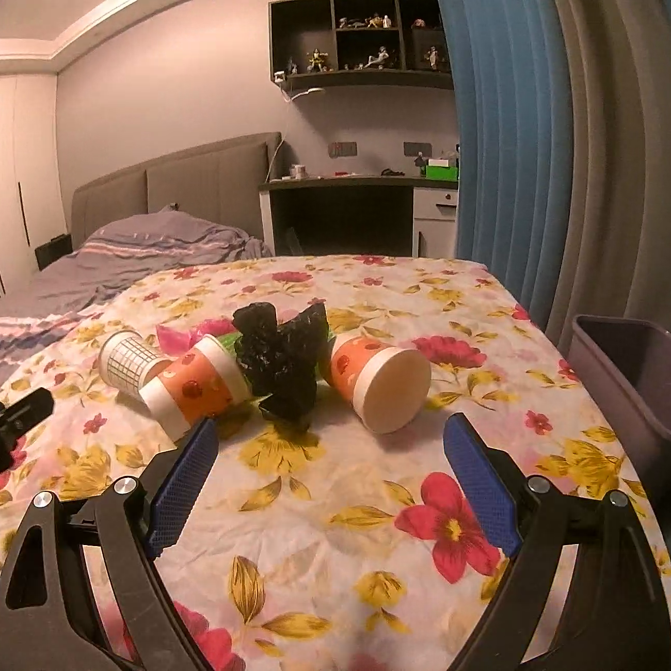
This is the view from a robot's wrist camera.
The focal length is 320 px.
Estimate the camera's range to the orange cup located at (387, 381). Estimated at 0.229 m.
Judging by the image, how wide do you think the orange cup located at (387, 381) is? Maybe 0.086 m.
